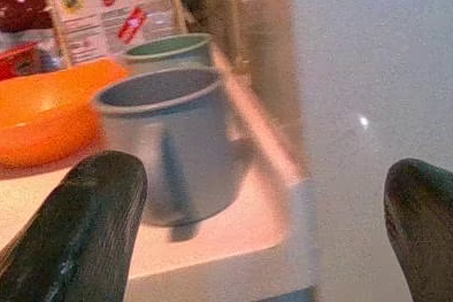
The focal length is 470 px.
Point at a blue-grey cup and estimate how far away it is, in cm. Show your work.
Location: (162, 56)
Edge pixels: (123, 58), (210, 48)
Size in pixels = √((210 − 123)² + (58 − 48)²) = 88 px
Physical size ≈ 7.6 cm
Depth = focal length × physical size ÷ size in pixels = 470 × 7.6 ÷ 88 = 40.6 cm
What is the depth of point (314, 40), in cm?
21.3
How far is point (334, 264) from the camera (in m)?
0.267
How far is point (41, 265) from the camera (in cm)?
6.3
